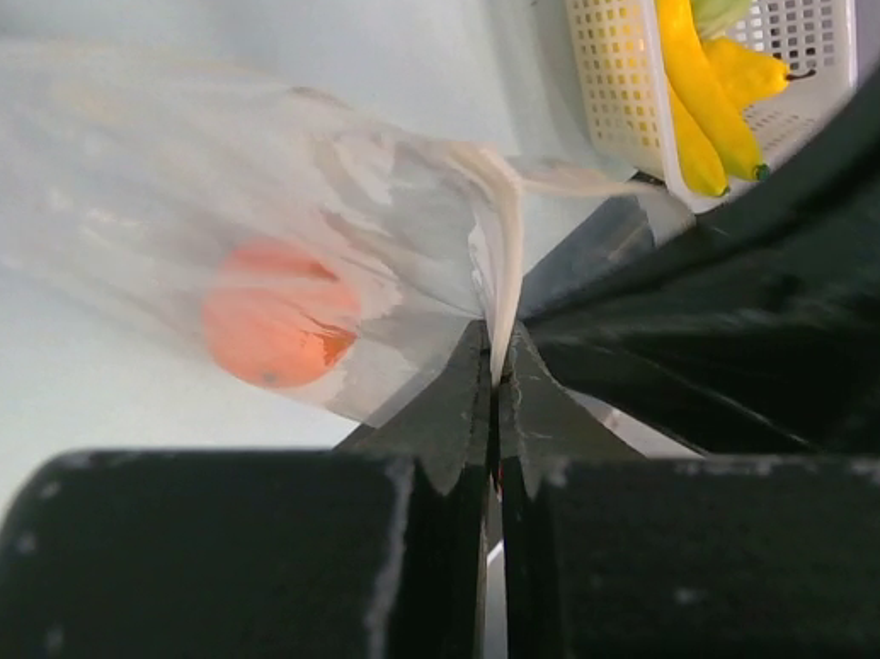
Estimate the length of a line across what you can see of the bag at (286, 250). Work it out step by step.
True size: about 16.4 cm
Endpoints: (248, 381), (331, 97)
Size in the image = sqrt((331 - 248)^2 + (381 - 97)^2) = 296 px
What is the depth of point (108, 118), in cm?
30.8
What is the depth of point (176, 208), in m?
0.324
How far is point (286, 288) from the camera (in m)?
0.327
